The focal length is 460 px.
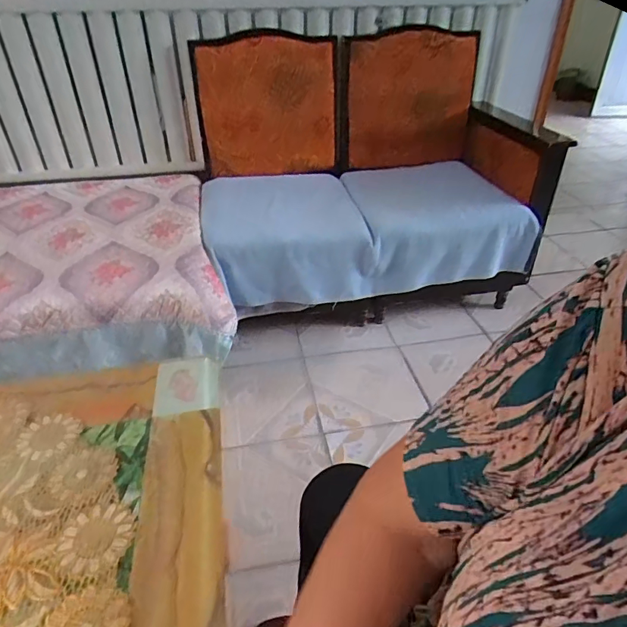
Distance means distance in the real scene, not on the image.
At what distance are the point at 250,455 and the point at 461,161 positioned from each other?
1238 mm

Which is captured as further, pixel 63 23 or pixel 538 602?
pixel 63 23

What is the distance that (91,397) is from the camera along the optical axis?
2.140 ft

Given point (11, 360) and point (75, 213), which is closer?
point (11, 360)

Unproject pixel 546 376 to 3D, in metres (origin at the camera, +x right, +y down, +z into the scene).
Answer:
(0.127, 0.034, 0.252)

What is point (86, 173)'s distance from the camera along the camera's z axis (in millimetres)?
1755

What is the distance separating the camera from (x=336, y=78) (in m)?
1.49

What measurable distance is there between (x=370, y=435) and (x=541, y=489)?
90.6 centimetres

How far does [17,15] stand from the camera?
4.453 ft

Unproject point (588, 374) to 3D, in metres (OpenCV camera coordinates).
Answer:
(0.139, 0.031, 0.235)

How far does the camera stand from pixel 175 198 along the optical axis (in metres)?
1.58

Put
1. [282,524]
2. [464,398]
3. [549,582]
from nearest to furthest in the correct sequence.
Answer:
[549,582], [464,398], [282,524]

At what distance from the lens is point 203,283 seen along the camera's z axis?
1142mm

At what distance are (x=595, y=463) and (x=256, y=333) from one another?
125.8 centimetres

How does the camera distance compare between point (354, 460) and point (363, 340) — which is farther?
point (363, 340)

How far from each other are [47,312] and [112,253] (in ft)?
0.81

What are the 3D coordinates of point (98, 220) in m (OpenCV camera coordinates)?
(-0.642, -0.276, 1.381)

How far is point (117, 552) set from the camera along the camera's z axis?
1.550ft

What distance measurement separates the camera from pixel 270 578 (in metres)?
0.86

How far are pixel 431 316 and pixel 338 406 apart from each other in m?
0.54

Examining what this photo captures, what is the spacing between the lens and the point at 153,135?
1701 millimetres

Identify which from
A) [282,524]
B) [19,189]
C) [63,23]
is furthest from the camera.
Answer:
[19,189]

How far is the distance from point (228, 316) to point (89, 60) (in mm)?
1034
